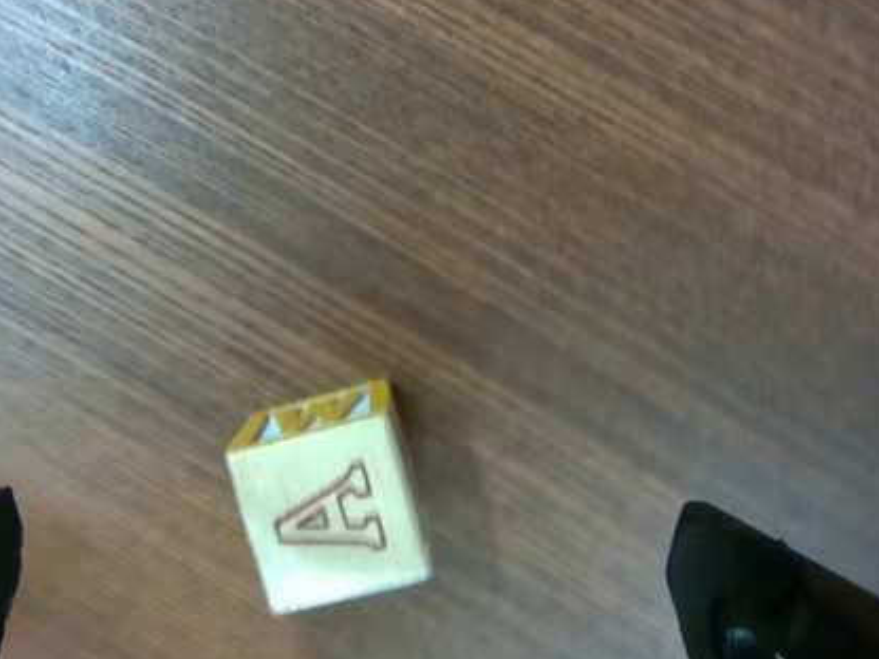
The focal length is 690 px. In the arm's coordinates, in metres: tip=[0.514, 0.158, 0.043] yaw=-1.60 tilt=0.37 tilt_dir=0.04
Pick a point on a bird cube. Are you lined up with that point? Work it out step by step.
Bird cube: pixel (320, 474)
Spot straight below the gripper: (348, 469)
Gap right in the image: about -0.005 m
Gap up in the image: about -0.001 m
Image right, in the arm's axes = (cos(yaw), sin(yaw)) = (cos(-1.60), sin(-1.60)) = (-0.029, -1.000)
Image up, in the arm's axes = (-sin(yaw), cos(yaw)) = (1.000, -0.029)
Move = gap right * image right + gap up * image up = -0.005 * (-0.029, -1.000) + (-0.001) * (1.000, -0.029) = (-0.001, 0.005) m
Goal = tip + move = (0.514, 0.158) + (-0.001, 0.005) = (0.513, 0.163) m
Length of the move = sqrt((-0.001)^2 + 0.005^2) = 0.005 m
Lined up (within 0.02 m)? 0.005 < 0.02, so yes
